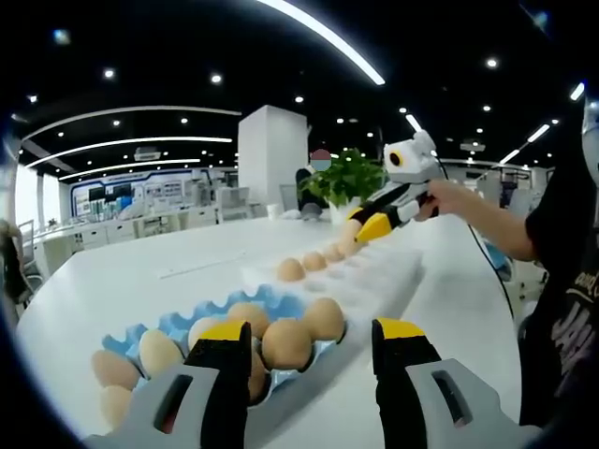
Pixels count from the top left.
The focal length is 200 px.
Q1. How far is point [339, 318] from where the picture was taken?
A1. 17.0 cm

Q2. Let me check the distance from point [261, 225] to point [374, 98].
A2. 373.7 cm

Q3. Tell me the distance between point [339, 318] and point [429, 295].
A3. 18.5 cm

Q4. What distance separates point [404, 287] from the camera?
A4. 25.8 cm

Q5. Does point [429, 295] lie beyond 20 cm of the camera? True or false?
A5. true

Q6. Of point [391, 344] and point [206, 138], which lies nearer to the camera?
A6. point [391, 344]

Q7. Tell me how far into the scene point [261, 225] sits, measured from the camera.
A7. 95.5 cm

